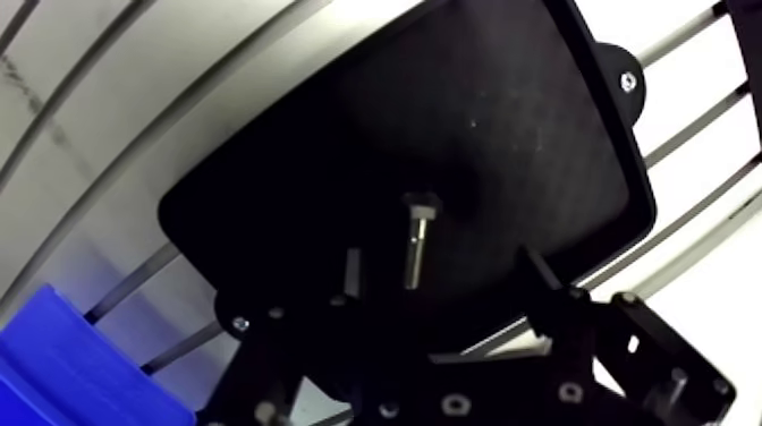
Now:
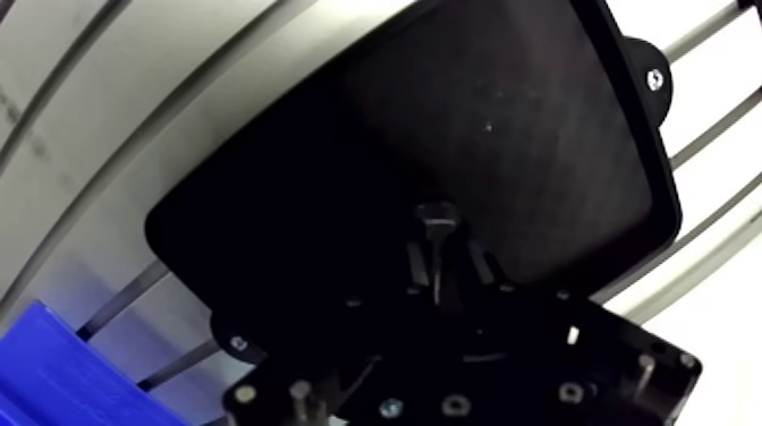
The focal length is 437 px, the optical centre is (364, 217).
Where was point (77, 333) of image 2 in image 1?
[85, 316]
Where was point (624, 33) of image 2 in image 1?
[599, 39]
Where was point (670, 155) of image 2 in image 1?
[644, 154]
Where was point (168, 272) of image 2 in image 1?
[178, 254]
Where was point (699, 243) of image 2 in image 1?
[679, 236]
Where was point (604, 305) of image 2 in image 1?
[591, 292]
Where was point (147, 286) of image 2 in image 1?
[156, 269]
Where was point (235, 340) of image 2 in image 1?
[237, 321]
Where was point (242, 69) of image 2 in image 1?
[252, 68]
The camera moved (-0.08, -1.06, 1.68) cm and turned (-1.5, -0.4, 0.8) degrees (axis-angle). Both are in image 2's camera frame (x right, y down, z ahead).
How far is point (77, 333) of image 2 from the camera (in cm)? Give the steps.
In image 1: (85, 316)
Lens distortion: too large to triangulate
Depth by eye ≈ 21.6 cm
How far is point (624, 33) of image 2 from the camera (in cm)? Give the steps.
In image 1: (599, 39)
Lens distortion: too large to triangulate
Depth by eye ≈ 14.5 cm
